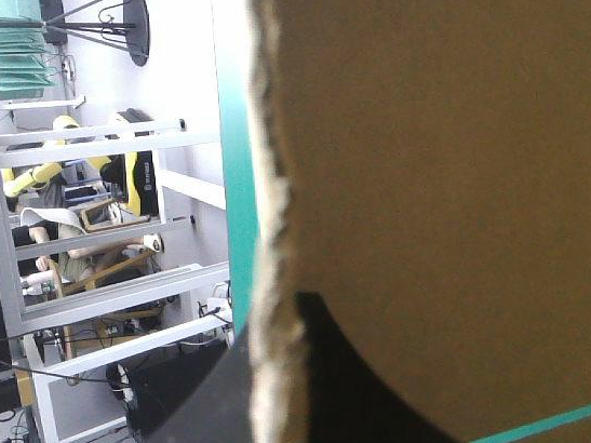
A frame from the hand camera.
Find the depth of the point at column 176, row 257. Answer in a sentence.
The distance from the camera to the point at column 176, row 257 comes out to 7.1 feet.
Along the viewing direction, how far away is the point at column 163, row 143? Answer in a sentence.
Relative to the camera, the point at column 163, row 143 sits at a depth of 4.9 feet.
Along the viewing direction, how far away is the point at column 196, row 434? Answer in a sentence.
The distance from the camera to the point at column 196, row 434 comes out to 0.2 feet.
Looking at this photo, what's the depth of the point at column 169, row 254? Answer in a sentence.
In camera coordinates, the point at column 169, row 254 has a depth of 7.3 feet.
I need to know: is the point at column 129, row 151 over 10 feet from the camera? Return a boolean.
false
Who is nearer to the camera, the point at column 21, row 26 or the point at column 68, row 91? Answer in a sentence.
Checking the point at column 21, row 26 against the point at column 68, row 91, the one with less depth is the point at column 21, row 26.
